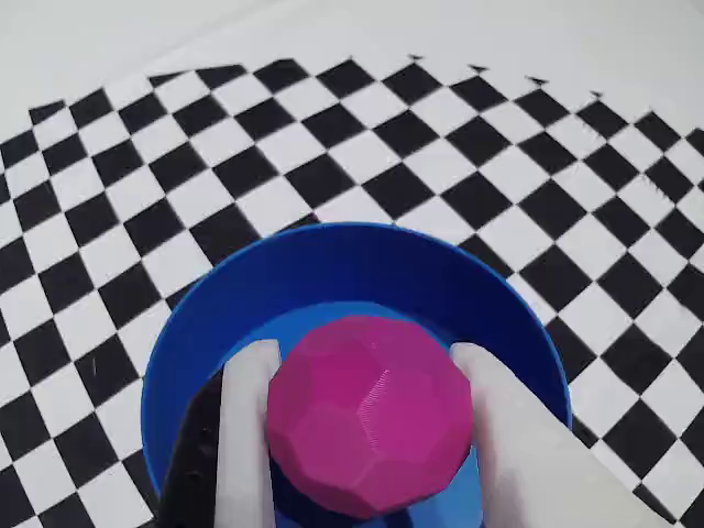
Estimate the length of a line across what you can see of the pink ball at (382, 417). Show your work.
Real span ≈ 3.3 cm
Edges: (267, 417), (471, 417)
Apparent span = 471 − 267 = 204 px
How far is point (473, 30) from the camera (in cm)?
27.3
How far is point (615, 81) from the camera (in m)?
0.262
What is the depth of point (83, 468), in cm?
15.2
